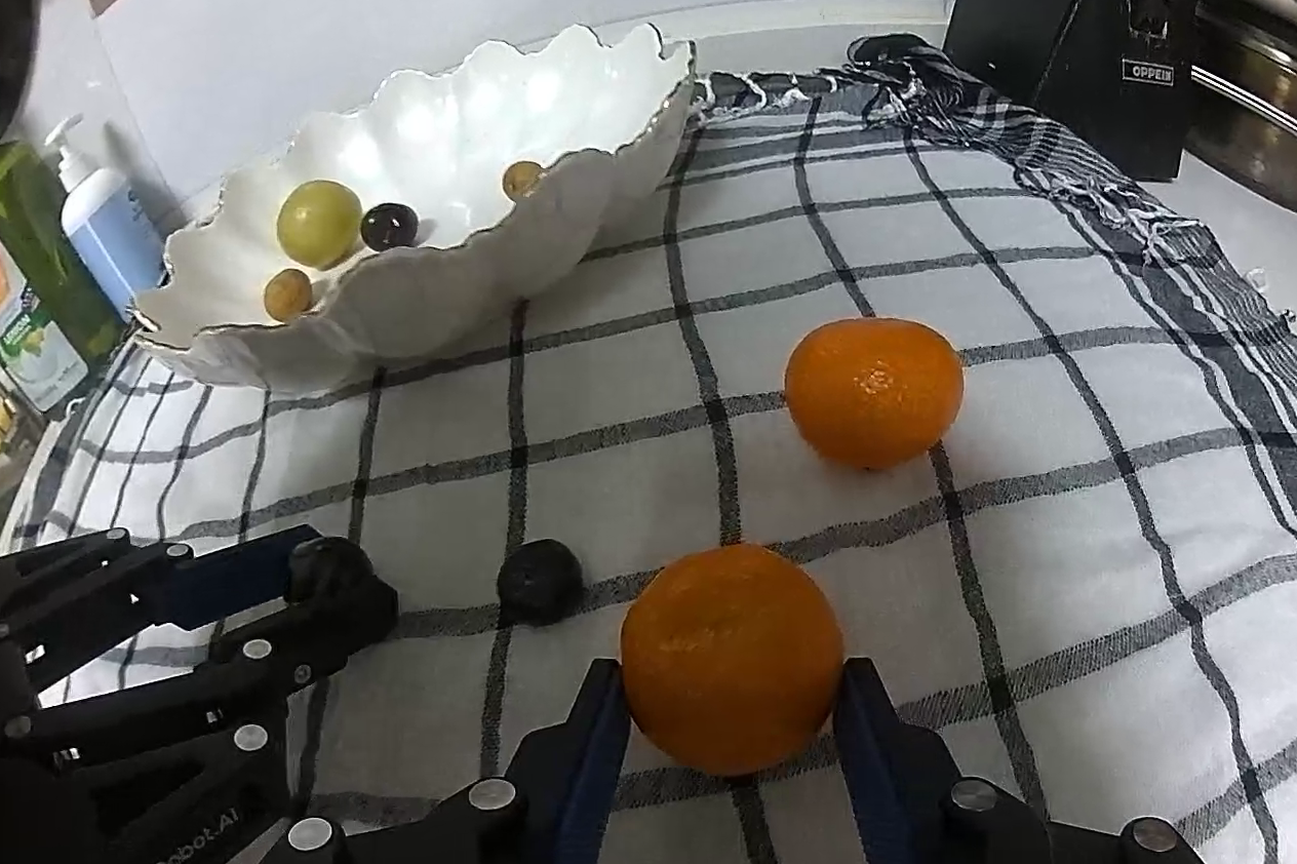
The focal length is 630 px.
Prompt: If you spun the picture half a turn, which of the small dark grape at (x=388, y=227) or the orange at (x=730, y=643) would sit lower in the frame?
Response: the small dark grape

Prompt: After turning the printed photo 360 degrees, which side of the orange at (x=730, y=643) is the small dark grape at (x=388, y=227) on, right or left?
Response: left

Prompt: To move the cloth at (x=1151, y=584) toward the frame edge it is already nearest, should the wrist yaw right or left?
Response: left

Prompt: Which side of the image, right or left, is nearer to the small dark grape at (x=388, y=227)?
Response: left

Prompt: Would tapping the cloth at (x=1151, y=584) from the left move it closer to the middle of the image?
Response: no

